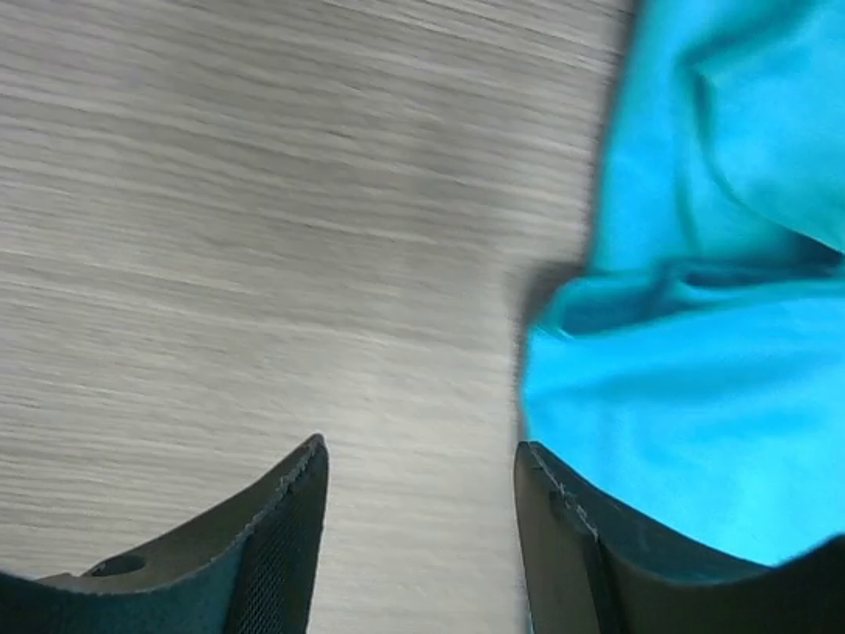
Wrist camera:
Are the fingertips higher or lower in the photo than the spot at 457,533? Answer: Higher.
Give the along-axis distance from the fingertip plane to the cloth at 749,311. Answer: 6.3 cm.
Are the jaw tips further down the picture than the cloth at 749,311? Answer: Yes.
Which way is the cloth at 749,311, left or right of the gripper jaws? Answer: Right.
